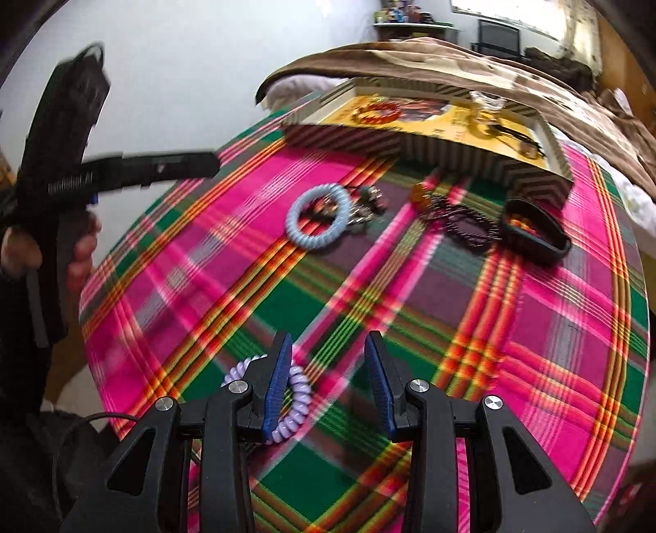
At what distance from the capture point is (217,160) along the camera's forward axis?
0.134 meters

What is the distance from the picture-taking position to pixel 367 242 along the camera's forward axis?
17.5 cm

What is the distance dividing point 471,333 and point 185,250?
0.239m

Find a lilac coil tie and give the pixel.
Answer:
(287, 406)

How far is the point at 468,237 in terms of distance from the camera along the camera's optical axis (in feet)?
0.513

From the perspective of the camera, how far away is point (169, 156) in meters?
0.109

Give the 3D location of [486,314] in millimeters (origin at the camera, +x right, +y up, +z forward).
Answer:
(96, -23, 127)

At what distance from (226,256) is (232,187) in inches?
4.15

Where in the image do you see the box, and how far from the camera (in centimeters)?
[349, 140], 23.4 centimeters

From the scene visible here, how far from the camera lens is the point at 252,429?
6.4cm

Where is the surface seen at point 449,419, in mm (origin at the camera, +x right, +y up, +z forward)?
(37, -43, 60)

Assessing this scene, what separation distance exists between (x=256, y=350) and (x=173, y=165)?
119 mm

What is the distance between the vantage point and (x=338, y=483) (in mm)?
94

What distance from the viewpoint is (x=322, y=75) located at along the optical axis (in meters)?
0.591

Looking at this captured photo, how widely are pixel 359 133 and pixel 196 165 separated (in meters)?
0.163

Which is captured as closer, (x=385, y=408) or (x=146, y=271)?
(x=385, y=408)

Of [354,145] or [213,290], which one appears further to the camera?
[354,145]

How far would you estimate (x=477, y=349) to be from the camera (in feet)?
0.388
